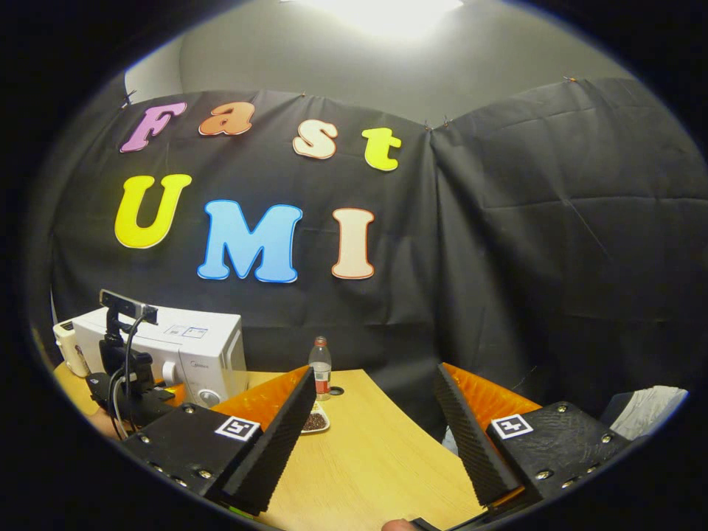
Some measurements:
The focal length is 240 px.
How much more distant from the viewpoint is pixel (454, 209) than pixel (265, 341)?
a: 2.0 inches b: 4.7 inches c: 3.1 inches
b

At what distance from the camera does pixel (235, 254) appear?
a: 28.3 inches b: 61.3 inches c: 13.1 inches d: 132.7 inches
a

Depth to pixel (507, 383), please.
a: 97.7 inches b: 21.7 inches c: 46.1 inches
b

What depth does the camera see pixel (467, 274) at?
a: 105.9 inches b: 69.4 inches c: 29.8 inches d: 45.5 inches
c

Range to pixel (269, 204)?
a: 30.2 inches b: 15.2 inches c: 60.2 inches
a

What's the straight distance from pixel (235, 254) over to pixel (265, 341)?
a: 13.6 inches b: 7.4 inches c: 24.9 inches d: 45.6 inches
a

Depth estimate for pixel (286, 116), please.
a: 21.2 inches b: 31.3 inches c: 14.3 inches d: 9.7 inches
b

